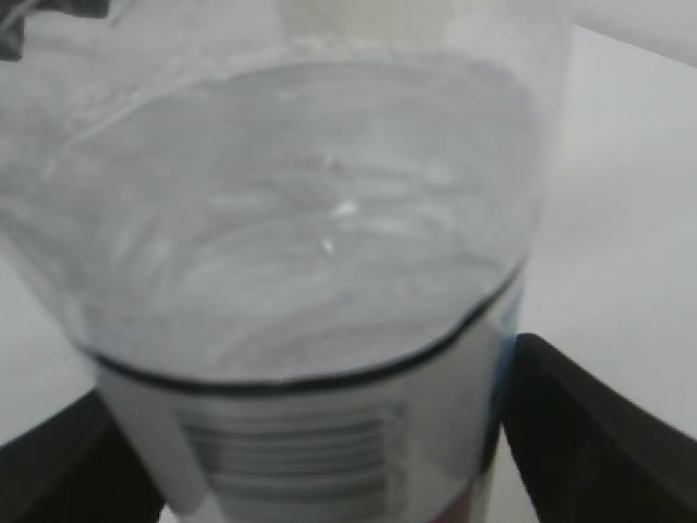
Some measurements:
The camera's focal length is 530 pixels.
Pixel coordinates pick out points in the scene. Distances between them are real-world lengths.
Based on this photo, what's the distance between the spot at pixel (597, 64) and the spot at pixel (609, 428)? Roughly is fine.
Around 0.39 m
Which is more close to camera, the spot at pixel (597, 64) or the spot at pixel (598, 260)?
The spot at pixel (598, 260)
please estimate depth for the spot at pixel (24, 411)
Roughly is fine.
Around 0.20 m
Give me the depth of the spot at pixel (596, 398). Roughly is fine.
Around 0.08 m
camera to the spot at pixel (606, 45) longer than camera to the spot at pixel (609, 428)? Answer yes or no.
Yes
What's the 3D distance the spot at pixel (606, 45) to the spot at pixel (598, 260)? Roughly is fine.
Around 0.27 m
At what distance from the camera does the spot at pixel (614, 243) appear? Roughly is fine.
Around 0.24 m
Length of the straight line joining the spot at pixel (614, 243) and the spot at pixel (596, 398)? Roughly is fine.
Around 0.18 m
